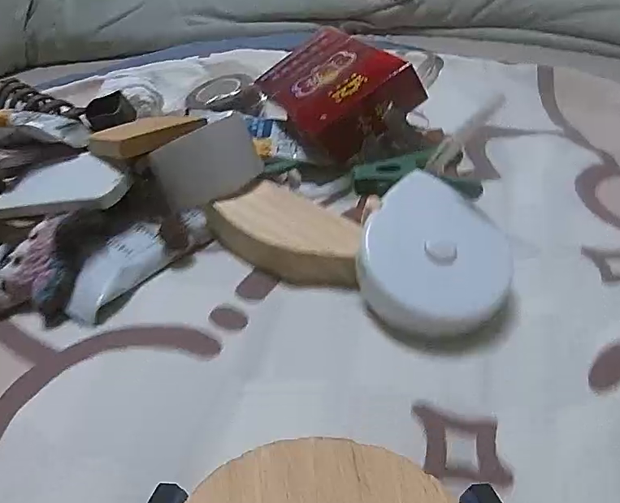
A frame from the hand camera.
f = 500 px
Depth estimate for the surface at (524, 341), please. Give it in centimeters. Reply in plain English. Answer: In camera coordinates, the surface at (524, 341) has a depth of 14.4cm.
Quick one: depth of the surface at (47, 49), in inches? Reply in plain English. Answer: The range from the camera to the surface at (47, 49) is 27.0in.
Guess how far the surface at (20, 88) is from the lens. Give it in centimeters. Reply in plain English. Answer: In this image, the depth of the surface at (20, 88) is roughly 28.6cm.
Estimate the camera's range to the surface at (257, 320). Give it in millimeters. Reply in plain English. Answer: The surface at (257, 320) is at a depth of 166mm.
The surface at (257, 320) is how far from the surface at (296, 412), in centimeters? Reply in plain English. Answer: A string stretched from the surface at (296, 412) to the surface at (257, 320) would measure 4.2cm.
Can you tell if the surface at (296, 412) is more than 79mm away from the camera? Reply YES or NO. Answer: YES
